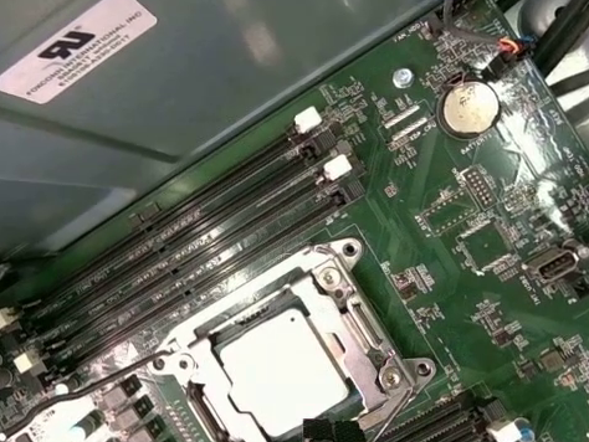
Checking the case wall at (272, 65) against the chip at (281, 366), the farther from the camera turns out to be the chip.
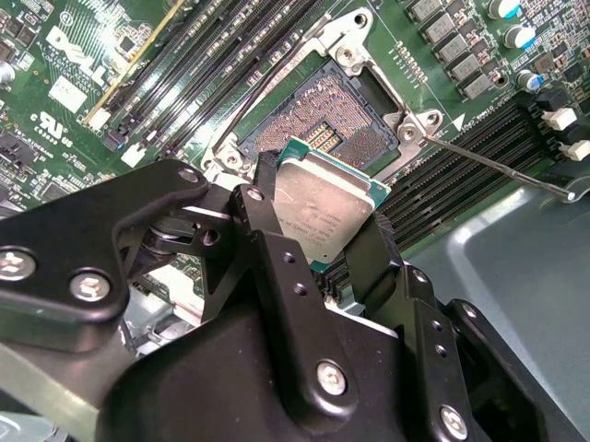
Checking the surface at (553, 214) against the flat linkage bar at (55, 230), the farther from the camera turns out to be the surface at (553, 214).
